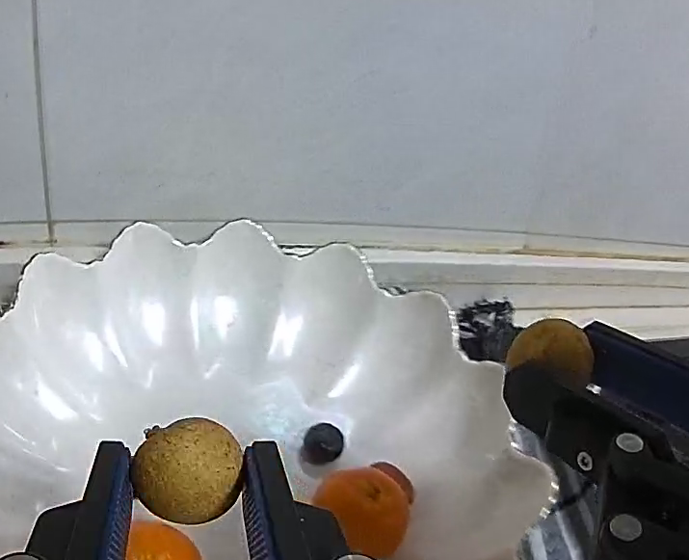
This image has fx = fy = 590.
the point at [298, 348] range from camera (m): 0.349
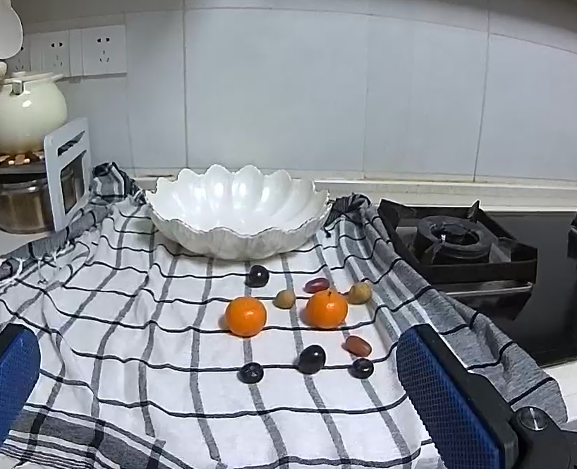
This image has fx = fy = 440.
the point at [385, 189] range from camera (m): 0.840
